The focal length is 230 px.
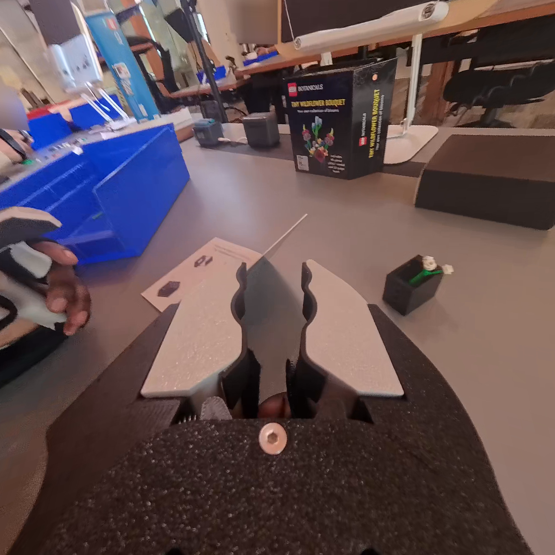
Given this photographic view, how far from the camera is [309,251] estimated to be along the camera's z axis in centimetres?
27.1

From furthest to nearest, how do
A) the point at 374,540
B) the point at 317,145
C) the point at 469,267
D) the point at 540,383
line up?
the point at 317,145 → the point at 469,267 → the point at 540,383 → the point at 374,540

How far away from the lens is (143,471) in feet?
0.147

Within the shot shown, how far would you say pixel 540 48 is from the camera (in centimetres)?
99.0

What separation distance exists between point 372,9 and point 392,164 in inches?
7.59

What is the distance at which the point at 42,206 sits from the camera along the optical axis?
392 mm

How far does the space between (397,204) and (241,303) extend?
278 millimetres

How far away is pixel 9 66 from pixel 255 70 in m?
5.467

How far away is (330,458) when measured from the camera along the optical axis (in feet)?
0.155

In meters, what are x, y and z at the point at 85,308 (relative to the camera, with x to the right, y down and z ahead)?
(-0.176, 0.028, 0.213)

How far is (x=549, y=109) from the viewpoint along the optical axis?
1895mm

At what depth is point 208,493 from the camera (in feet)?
0.139

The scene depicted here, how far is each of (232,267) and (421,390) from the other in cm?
9.0

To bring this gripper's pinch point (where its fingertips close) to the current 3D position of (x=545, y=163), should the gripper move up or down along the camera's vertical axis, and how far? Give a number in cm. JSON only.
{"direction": "up", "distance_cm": 9.7}

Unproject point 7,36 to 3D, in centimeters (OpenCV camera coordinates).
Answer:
(-449.9, -400.8, 387.8)

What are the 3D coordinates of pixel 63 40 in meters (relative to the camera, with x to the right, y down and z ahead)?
(-0.821, -0.908, 0.894)

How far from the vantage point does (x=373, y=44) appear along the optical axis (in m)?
1.206

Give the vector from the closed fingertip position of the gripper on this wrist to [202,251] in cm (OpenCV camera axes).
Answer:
(-9.8, -2.7, 16.7)

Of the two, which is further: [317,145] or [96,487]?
[317,145]

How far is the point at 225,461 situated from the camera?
0.152ft

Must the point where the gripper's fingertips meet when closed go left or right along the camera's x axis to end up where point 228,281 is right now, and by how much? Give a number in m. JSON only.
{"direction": "left", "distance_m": 0.021}

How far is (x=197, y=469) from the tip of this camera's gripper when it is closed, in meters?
0.110

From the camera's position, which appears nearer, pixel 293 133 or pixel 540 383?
pixel 540 383

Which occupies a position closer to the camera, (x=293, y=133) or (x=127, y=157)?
(x=293, y=133)

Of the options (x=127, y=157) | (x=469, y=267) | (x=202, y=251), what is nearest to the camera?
(x=469, y=267)

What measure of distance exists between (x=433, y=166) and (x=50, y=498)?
33.7 cm

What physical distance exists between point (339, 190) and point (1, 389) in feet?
1.471
